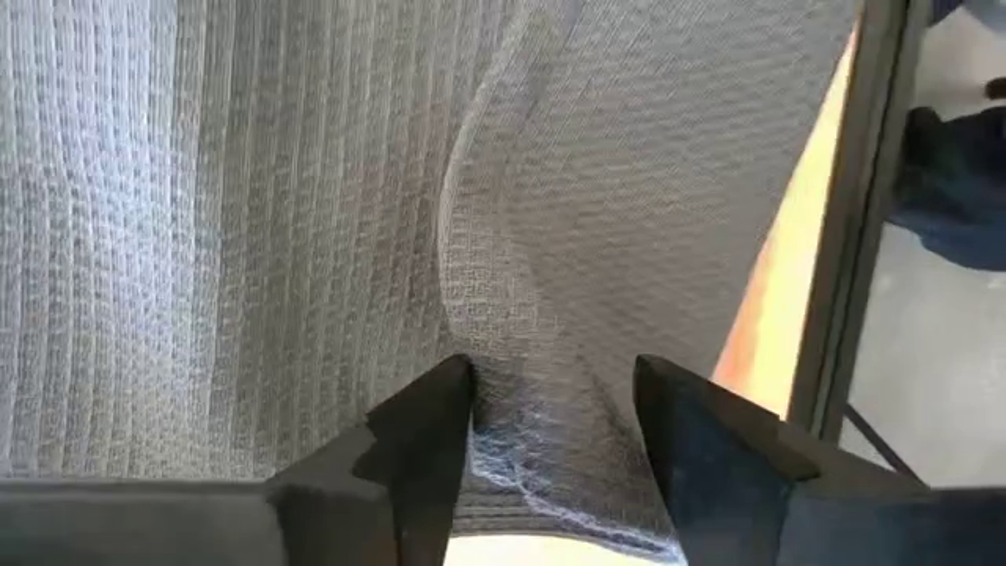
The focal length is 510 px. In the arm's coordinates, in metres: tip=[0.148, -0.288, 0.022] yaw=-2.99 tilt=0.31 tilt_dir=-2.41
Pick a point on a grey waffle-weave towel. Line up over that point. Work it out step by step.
Grey waffle-weave towel: at (337, 189)
Spot straight below the gripper: (554, 376)
Offset right in the picture ~ -0.043 m
Offset up in the picture ~ 0.040 m
Picture right, in the arm's axes = (cos(yaw), sin(yaw)) = (cos(-2.99), sin(-2.99)) = (-0.989, -0.151)
Picture up, in the arm's axes = (-sin(yaw), cos(yaw)) = (0.151, -0.989)
Move = offset right * picture right + offset up * picture up = -0.043 * (-0.989, -0.151) + 0.040 * (0.151, -0.989) = (0.049, -0.033) m
Target = tip + move = (0.148, -0.288) + (0.049, -0.033) = (0.197, -0.321) m
Length of the move = sqrt(0.049**2 + (-0.033)**2) = 0.059 m
Lined up already (within 0.02 m)? 0.059 >= 0.02, so no
